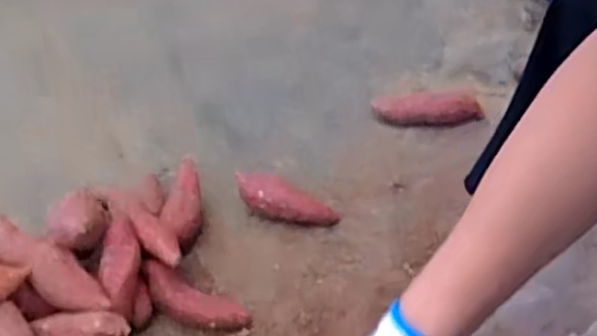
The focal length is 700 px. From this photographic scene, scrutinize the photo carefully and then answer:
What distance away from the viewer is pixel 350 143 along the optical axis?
124.7 centimetres

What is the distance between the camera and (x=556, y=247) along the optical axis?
43.2 centimetres

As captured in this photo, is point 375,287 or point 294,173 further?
point 294,173

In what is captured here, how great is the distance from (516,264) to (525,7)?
1463 millimetres

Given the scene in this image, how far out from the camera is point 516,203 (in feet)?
1.362

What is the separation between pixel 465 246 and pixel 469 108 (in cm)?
94.9

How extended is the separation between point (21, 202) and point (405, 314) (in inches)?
40.94

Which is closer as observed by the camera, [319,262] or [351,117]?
[319,262]

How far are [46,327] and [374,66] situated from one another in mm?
1043

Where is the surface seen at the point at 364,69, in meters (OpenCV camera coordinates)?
(0.152, -0.224, 1.622)

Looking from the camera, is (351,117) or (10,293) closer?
(10,293)

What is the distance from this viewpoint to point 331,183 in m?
1.147

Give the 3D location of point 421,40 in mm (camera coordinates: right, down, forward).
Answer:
(302, -309, 1734)

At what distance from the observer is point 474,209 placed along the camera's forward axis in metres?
0.426

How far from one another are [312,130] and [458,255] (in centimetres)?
85.8

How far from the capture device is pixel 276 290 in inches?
36.38

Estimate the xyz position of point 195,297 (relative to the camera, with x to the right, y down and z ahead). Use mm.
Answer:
(-130, 166, 887)

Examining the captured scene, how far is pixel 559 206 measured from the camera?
41.2 centimetres

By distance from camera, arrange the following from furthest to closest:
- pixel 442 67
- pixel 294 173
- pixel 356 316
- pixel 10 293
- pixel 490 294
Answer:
pixel 442 67
pixel 294 173
pixel 356 316
pixel 10 293
pixel 490 294

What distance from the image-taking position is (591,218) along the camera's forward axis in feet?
1.406

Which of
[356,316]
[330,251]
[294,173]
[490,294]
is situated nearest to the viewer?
[490,294]

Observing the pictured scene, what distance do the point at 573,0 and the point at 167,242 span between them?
546 mm

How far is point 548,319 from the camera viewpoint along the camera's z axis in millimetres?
767
